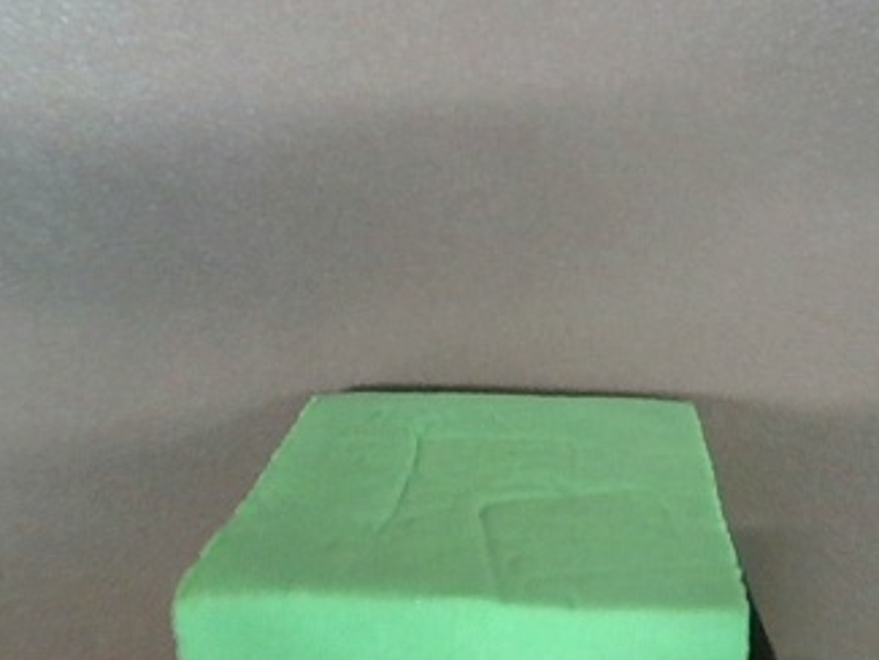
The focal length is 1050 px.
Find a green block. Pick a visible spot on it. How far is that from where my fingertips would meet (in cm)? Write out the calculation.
Where the fingertips would meet: pixel (502, 596), depth ≈ 16.4 cm
Green block: pixel (461, 631), depth ≈ 10.4 cm
Forward = object depth − fingertip depth = 10.4 − 16.4 = -6.0 cm
Right of the fingertips ≈ 0.0 cm
Down from the fingertips ≈ -1.8 cm
Straight-line distance = √(forward² + right² + down²) = √((-6.0)² + 0.0² + (-1.8)²) = 6.3 cm
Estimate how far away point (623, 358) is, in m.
0.166
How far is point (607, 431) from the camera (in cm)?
15.0
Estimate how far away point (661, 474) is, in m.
0.136
